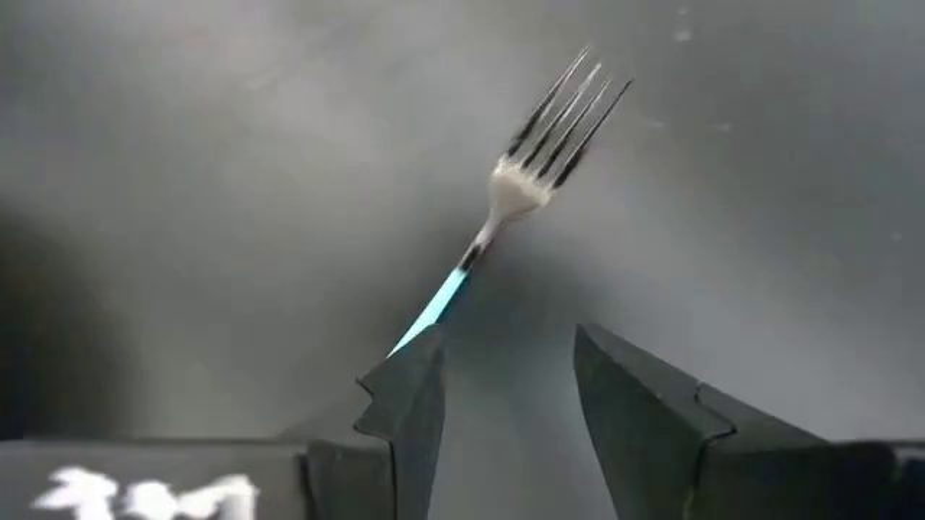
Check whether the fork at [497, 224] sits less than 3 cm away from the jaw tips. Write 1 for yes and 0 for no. 0
